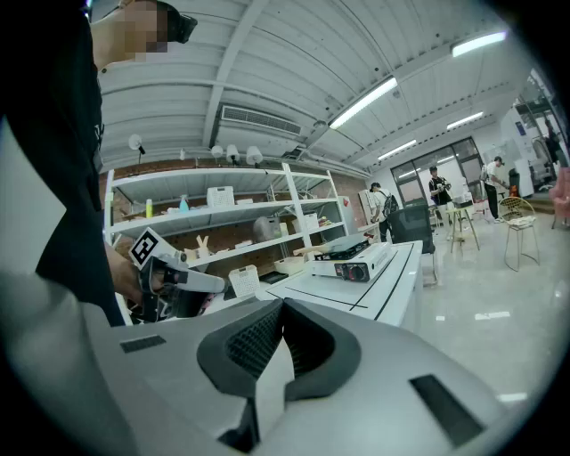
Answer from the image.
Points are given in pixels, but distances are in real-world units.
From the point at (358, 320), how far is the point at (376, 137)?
About 4.368 m
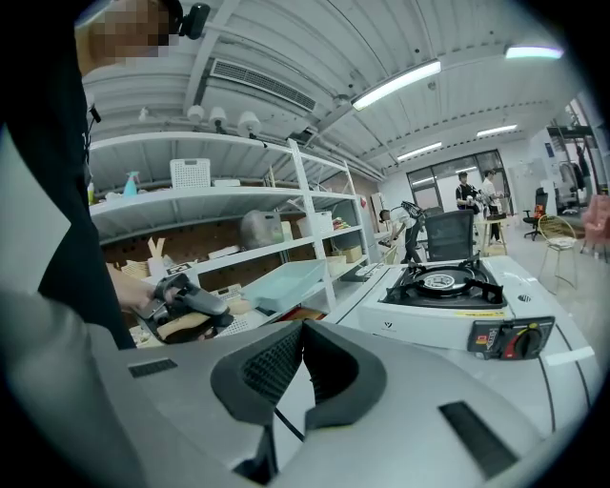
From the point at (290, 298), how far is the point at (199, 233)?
About 1.343 m
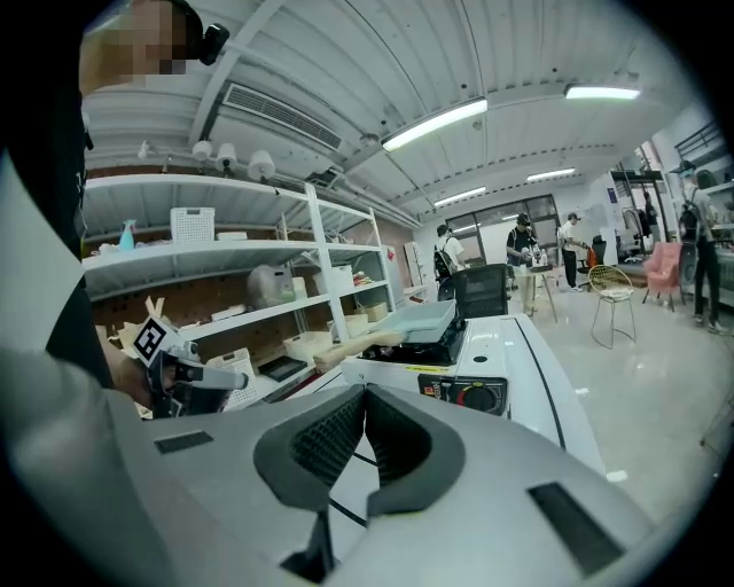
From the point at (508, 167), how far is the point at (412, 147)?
About 2.216 m
